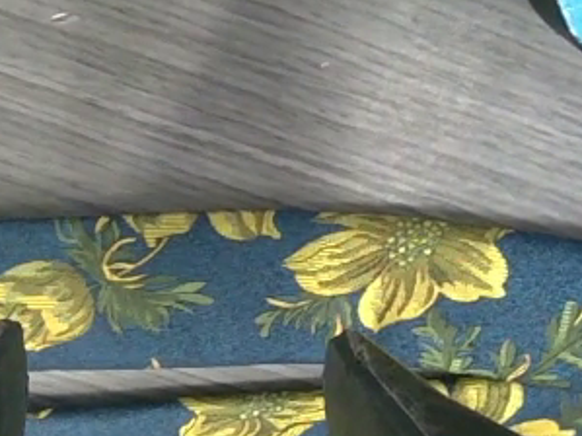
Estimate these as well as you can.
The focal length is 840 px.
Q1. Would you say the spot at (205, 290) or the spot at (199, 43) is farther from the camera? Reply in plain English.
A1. The spot at (205, 290) is further away.

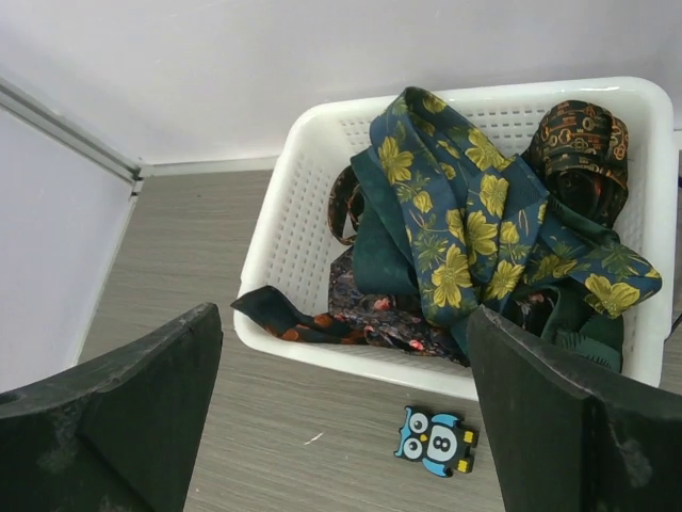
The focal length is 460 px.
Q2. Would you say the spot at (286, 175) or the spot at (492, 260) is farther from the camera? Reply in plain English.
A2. The spot at (286, 175) is further away.

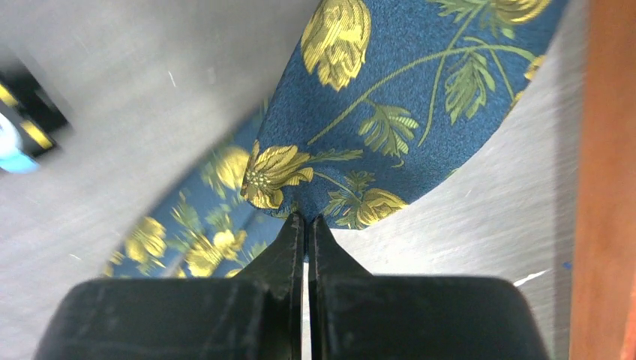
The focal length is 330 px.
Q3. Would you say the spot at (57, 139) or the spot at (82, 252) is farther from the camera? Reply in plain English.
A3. The spot at (82, 252) is further away.

